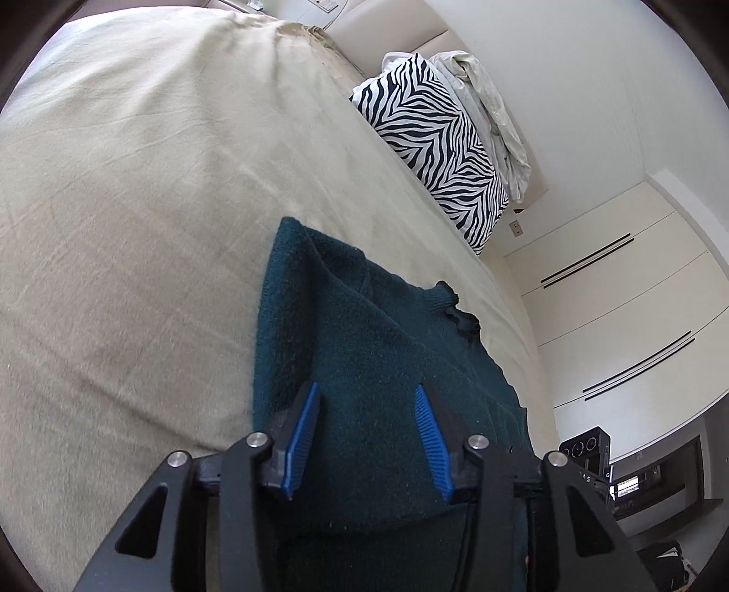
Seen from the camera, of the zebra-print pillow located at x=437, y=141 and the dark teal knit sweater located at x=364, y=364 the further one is the zebra-print pillow.
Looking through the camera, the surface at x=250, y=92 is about 19 centimetres away.
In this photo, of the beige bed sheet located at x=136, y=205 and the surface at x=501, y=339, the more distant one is the surface at x=501, y=339.
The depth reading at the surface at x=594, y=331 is 147 centimetres.
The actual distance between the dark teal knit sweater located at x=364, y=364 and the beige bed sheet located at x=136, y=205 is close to 14 centimetres.
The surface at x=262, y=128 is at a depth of 18 centimetres.
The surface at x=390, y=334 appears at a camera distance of 18 centimetres.
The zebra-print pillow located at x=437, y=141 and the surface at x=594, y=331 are 177 centimetres apart.
